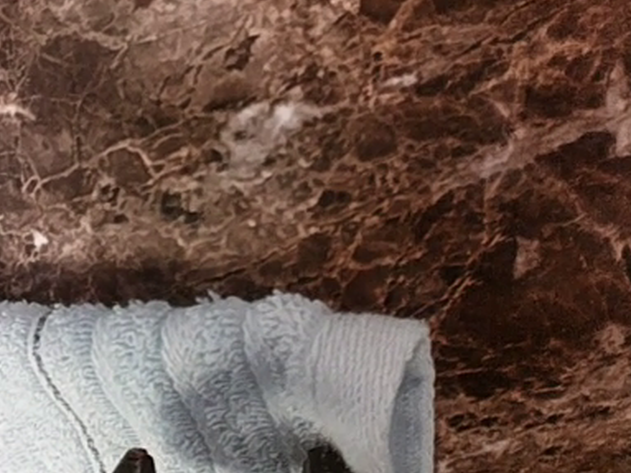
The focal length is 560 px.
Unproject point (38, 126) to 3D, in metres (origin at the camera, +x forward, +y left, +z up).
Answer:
(0.103, 0.056, 0.022)

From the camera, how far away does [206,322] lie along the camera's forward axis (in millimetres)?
97

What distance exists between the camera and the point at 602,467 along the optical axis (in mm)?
87

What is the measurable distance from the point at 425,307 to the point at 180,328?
0.043m

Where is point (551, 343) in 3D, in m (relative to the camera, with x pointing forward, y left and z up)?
(0.086, -0.038, -0.018)

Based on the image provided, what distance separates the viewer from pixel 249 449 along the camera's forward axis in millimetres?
100

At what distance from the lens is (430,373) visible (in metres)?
0.090

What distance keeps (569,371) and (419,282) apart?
0.030 metres

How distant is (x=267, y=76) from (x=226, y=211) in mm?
24

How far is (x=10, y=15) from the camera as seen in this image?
99 millimetres

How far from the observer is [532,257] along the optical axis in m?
0.084

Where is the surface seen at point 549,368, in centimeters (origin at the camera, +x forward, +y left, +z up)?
(8.7, -3.9, -2.2)

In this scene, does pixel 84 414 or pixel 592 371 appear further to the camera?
pixel 84 414

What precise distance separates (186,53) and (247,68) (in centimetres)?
1.2

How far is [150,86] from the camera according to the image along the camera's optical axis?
0.094 m

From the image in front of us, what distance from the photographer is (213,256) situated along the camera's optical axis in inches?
3.87

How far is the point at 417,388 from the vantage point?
3.52 inches

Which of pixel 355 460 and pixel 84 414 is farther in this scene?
pixel 84 414
